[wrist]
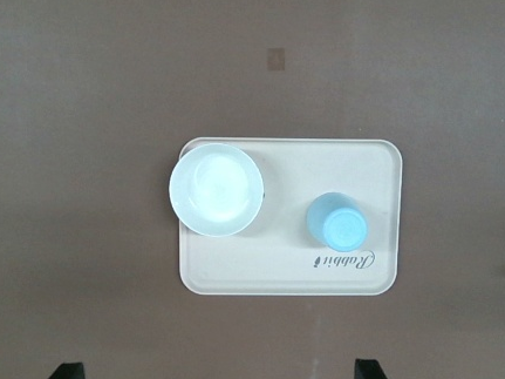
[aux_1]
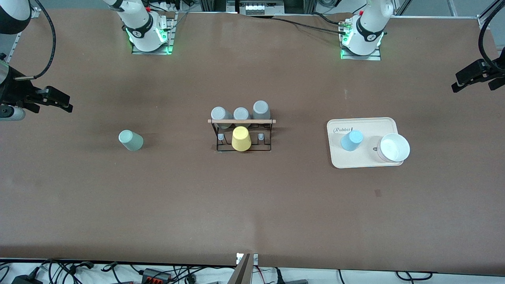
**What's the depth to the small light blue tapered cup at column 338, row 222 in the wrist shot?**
~0.551 meters

